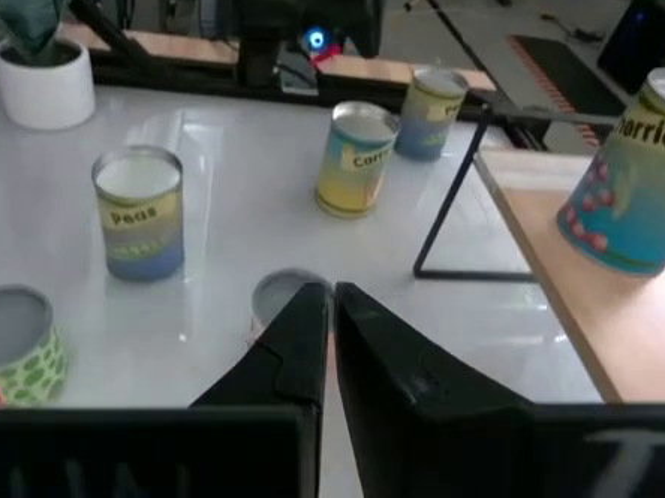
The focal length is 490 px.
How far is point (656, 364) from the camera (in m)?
0.242
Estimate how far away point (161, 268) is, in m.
0.402
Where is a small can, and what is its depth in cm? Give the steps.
Pixel: (137, 174)
Edges: (136, 145), (139, 280)
Size in pixels = √((139 − 136)² + (280 − 145)²) = 135 px
True size ≈ 10.9 cm
Distance = focal length × true size ÷ size in pixels = 490 × 10.9 ÷ 135 = 39.6 cm
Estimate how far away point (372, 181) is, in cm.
48.8
